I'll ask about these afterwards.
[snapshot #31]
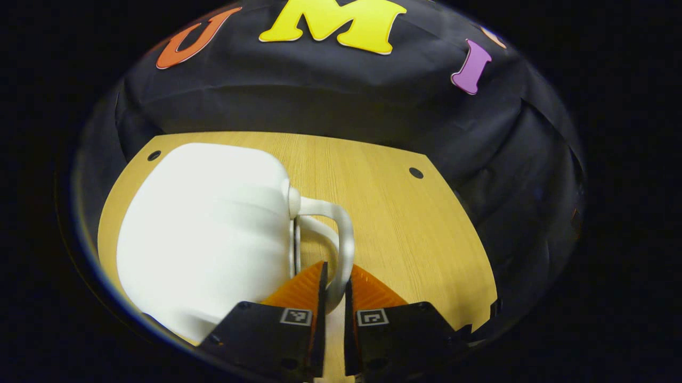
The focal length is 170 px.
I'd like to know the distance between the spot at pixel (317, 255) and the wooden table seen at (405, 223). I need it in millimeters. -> Around 225 millimetres.
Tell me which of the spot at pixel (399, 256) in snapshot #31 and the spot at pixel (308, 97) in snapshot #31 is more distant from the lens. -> The spot at pixel (308, 97) in snapshot #31 is further.
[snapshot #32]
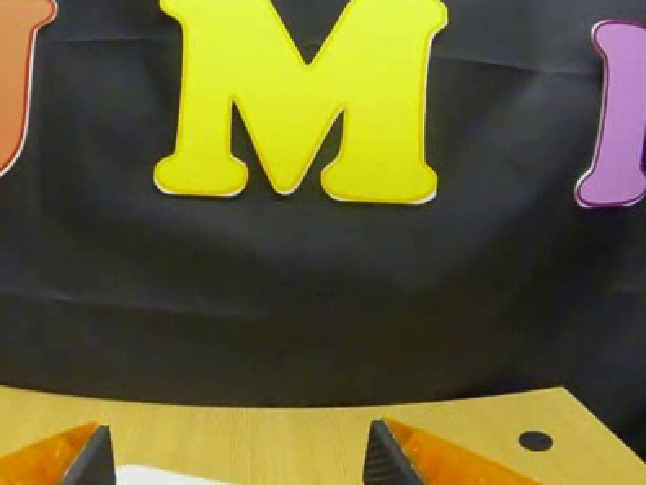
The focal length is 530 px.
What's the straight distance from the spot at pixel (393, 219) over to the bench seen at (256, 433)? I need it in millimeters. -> About 385 millimetres.
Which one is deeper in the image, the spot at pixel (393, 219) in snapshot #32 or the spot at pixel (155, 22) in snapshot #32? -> It would be the spot at pixel (393, 219) in snapshot #32.
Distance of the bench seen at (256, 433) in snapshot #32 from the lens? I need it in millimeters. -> I'd estimate 685 millimetres.
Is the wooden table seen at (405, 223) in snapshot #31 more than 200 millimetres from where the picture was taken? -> Yep.
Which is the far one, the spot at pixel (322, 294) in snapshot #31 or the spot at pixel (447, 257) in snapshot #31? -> That's the spot at pixel (447, 257) in snapshot #31.
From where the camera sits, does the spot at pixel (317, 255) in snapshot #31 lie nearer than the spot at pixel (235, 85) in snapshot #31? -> Yep.
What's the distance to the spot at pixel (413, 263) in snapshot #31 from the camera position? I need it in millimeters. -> That's 296 millimetres.
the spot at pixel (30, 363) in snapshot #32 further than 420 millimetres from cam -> Yep.
